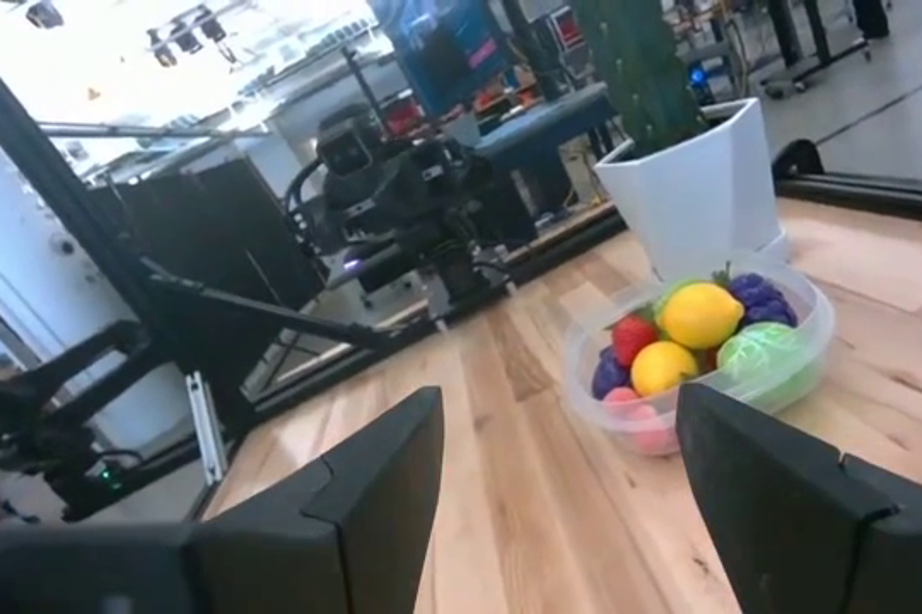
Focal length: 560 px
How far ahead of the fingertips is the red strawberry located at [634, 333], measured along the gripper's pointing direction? about 26.3cm
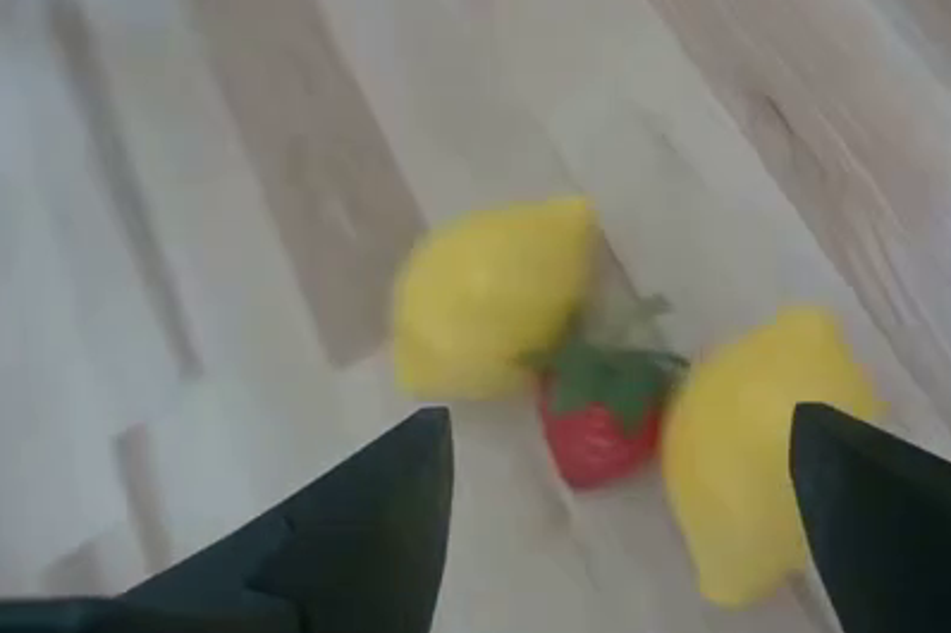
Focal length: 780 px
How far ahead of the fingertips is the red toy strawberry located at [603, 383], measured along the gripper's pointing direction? about 5.8cm
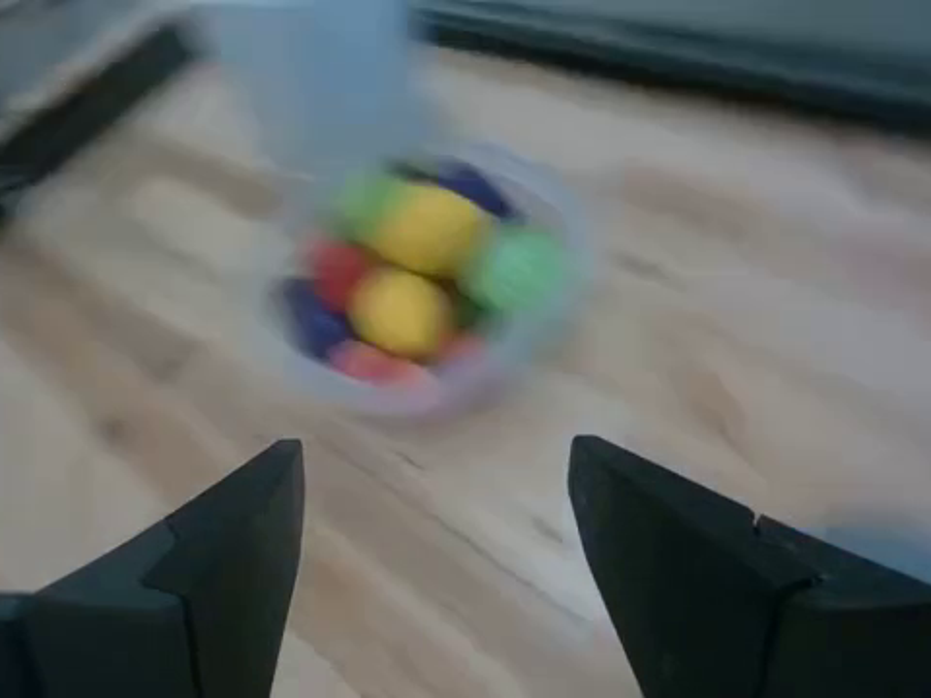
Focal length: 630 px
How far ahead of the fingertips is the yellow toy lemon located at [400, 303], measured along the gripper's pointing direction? about 20.4cm
